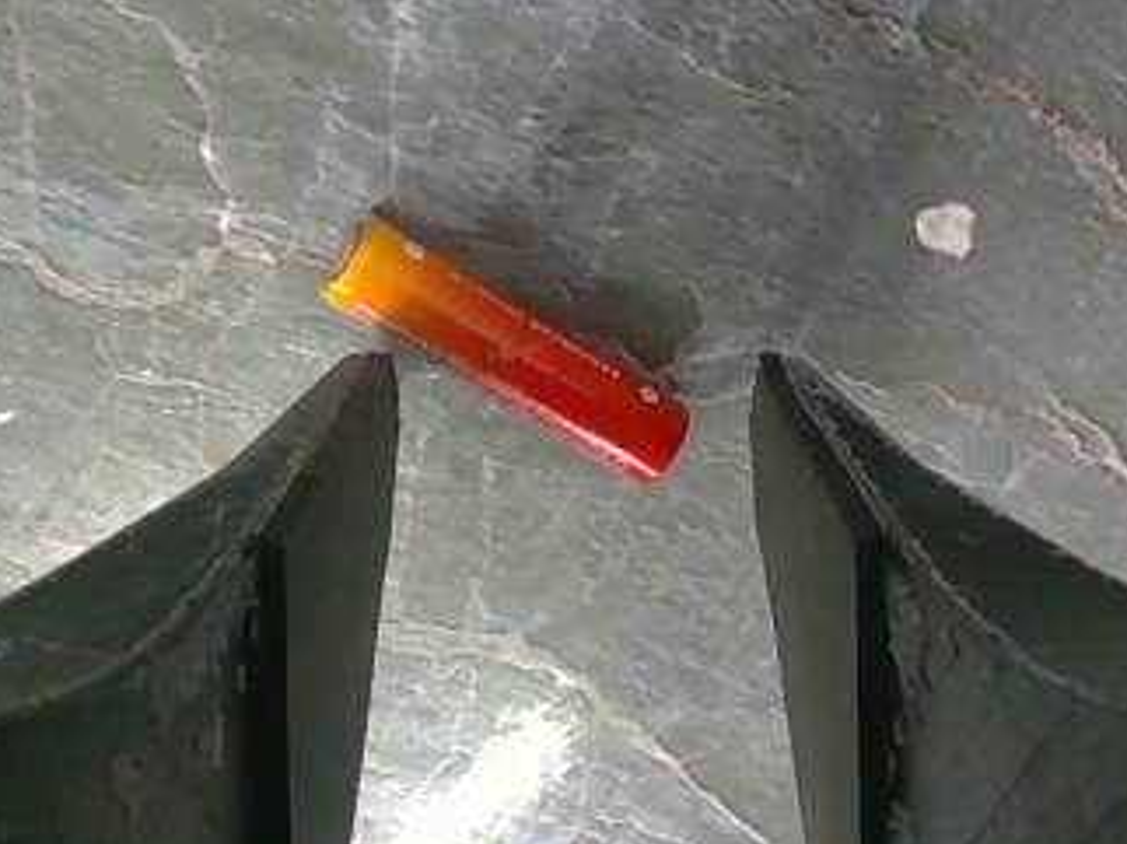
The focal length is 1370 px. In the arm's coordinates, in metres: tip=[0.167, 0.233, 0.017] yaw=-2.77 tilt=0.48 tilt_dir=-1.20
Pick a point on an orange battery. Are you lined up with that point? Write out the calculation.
Orange battery: at (397, 285)
Where the gripper would land: (568, 386)
Offset right in the picture ≈ -0.019 m
Offset up in the picture ≈ 0.013 m
Picture right, in the arm's axes = (cos(yaw), sin(yaw)) = (cos(-2.77), sin(-2.77)) = (-0.932, -0.363)
Picture up, in the arm's axes = (-sin(yaw), cos(yaw)) = (0.363, -0.932)
Move = offset right × picture right + offset up × picture up = -0.019 × (-0.932, -0.363) + 0.013 × (0.363, -0.932) = (0.022, -0.005) m
Target = tip + move = (0.167, 0.233) + (0.022, -0.005) = (0.189, 0.228) m
Distance to move = √(0.022² + (-0.005)²) = 0.023 m
Lined up (within 0.02 m)? 0.023 ≥ 0.02, so no
